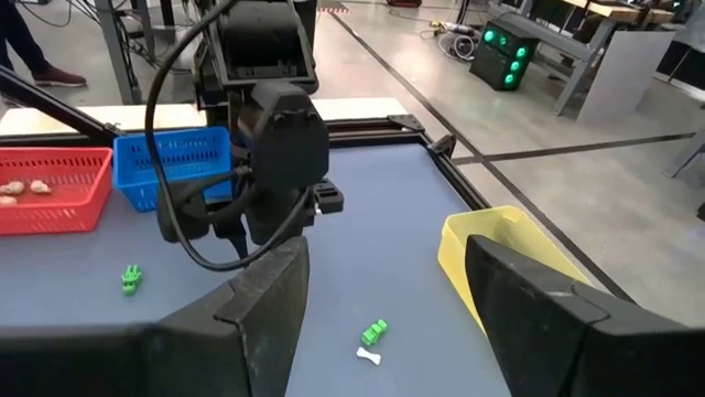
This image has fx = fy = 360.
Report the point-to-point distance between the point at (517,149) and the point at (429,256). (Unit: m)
2.32
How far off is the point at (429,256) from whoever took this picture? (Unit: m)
0.50
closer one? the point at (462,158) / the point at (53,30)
point at (462,158)
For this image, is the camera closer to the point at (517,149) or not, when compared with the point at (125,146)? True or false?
False.
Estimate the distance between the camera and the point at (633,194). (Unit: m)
2.27
